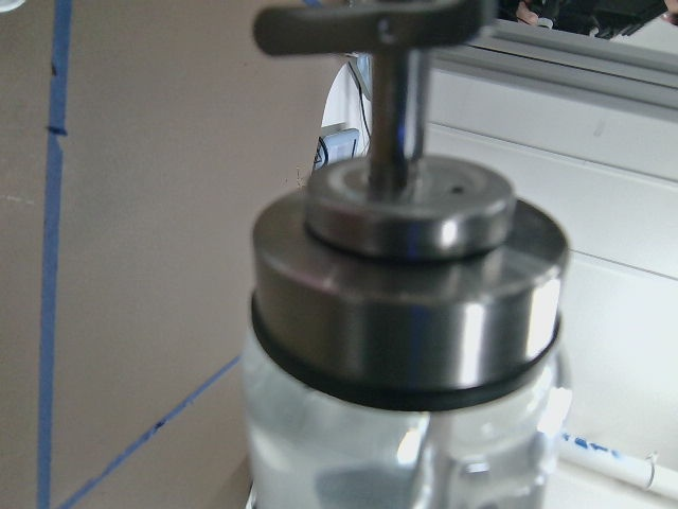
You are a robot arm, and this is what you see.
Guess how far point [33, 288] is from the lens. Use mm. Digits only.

258

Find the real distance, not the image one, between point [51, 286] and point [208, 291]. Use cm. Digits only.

17.0

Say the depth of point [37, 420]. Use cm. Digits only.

27.2

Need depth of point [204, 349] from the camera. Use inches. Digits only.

17.4

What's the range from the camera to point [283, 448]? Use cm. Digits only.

25.3

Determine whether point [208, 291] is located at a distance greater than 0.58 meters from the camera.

no

